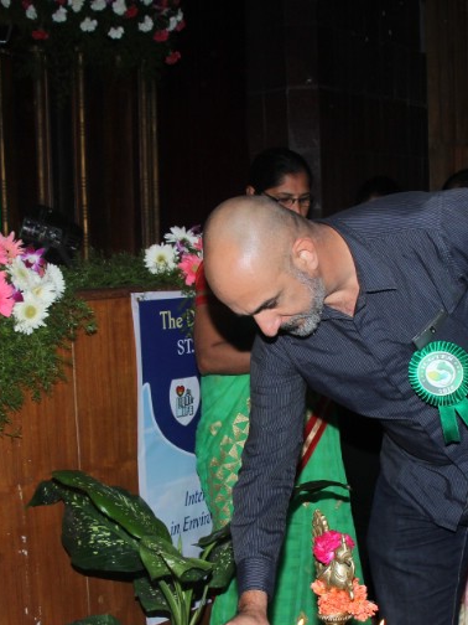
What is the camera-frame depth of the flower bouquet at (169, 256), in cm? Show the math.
Opposite edges: (186, 228), (186, 287)
Actual size across the line of sight: about 22.4 cm
Apparent size = 287 - 228 = 59 px
Focal length: about 970 px
Distance = focal length * actual size / apparent size = 970 * 22.4 / 59 = 368.3 cm
